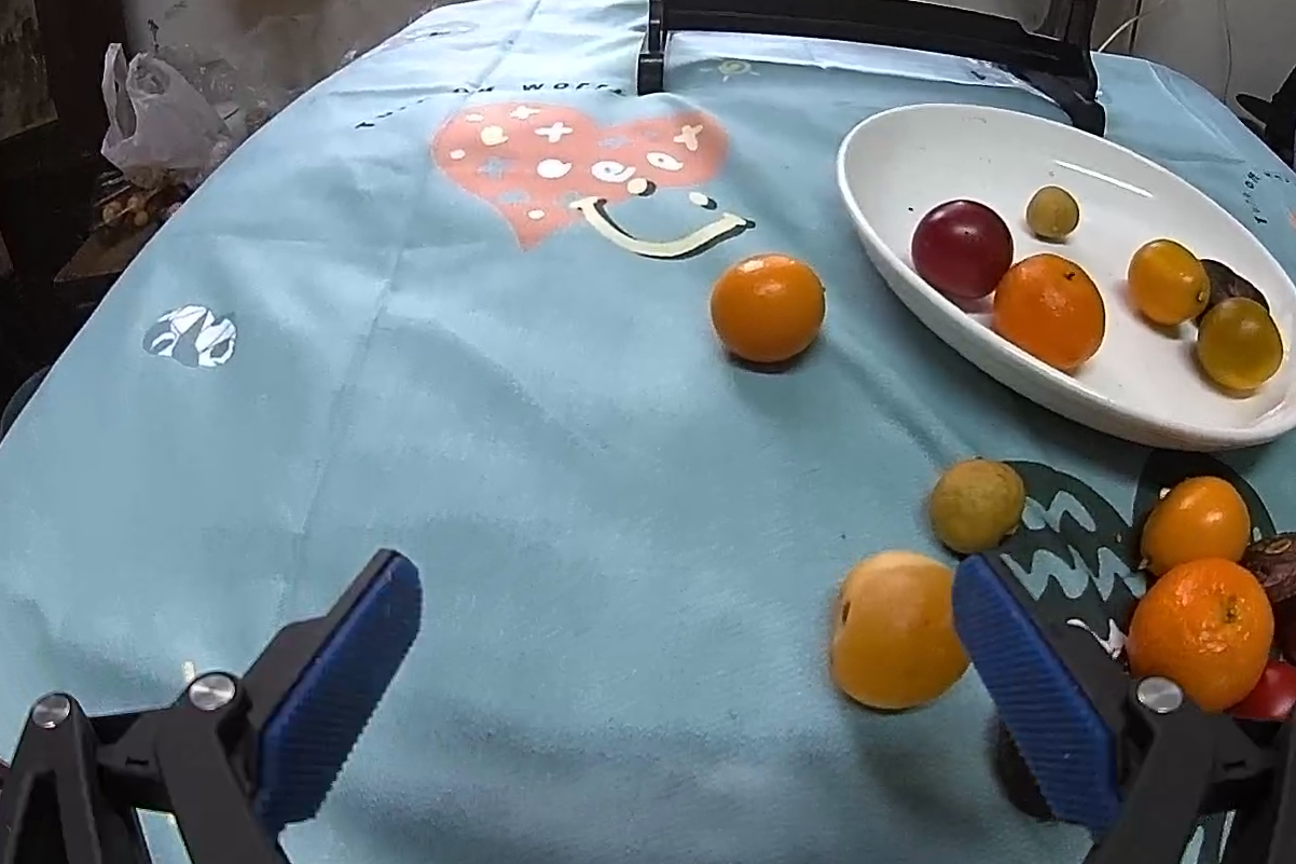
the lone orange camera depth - 8 in
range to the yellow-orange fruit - 5 in
